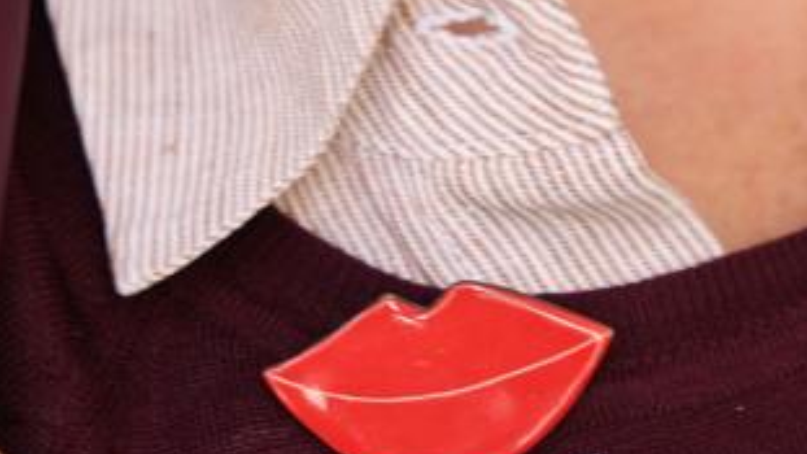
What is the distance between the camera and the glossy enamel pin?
approximately 41.9 cm

